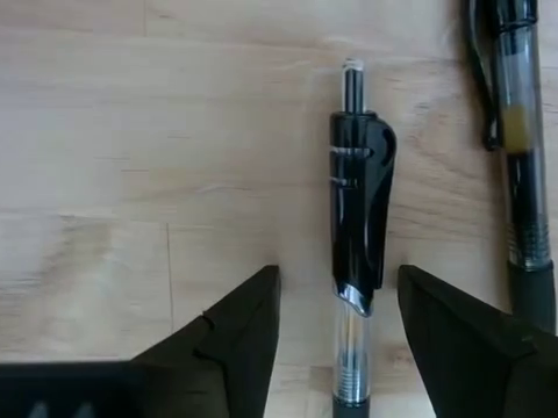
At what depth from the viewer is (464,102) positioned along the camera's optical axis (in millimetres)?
87

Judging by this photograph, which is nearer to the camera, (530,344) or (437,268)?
(530,344)

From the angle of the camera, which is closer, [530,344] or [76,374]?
[76,374]

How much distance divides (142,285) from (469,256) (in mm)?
91

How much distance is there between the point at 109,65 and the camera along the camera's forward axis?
0.288 ft

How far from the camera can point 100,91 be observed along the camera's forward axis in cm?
9.0

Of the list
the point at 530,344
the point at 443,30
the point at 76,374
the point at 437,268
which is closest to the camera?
the point at 76,374

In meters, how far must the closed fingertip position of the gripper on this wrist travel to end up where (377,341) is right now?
0.024

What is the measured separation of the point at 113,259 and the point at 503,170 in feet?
0.343

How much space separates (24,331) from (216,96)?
0.090 meters

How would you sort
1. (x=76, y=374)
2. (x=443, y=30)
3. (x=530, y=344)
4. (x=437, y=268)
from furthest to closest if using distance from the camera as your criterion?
(x=437, y=268)
(x=443, y=30)
(x=530, y=344)
(x=76, y=374)

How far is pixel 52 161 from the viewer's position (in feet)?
0.315

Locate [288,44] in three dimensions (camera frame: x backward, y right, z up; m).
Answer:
(-0.085, 0.002, 0.037)

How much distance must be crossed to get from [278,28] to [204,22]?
1.6cm

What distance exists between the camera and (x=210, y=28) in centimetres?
8.4

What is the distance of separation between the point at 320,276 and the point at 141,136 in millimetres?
59

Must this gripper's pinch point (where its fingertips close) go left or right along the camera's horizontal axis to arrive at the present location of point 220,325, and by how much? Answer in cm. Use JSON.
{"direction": "left", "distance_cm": 2.7}

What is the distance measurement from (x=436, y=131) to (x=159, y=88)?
0.218 ft

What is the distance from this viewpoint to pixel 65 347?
0.116 metres

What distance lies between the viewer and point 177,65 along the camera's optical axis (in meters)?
0.087

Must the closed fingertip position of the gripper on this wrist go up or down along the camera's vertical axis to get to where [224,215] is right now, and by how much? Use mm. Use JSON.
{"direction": "up", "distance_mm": 19}

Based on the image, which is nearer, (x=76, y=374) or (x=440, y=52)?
(x=76, y=374)

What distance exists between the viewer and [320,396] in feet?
0.390

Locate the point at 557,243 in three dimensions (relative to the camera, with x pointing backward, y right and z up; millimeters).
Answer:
(-99, 77, -9)

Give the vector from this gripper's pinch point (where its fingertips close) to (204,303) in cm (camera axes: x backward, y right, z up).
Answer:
(0.0, -3.8, -0.7)

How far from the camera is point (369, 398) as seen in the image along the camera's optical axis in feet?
0.367

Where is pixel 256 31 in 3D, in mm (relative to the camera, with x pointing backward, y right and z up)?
(-84, -5, 39)
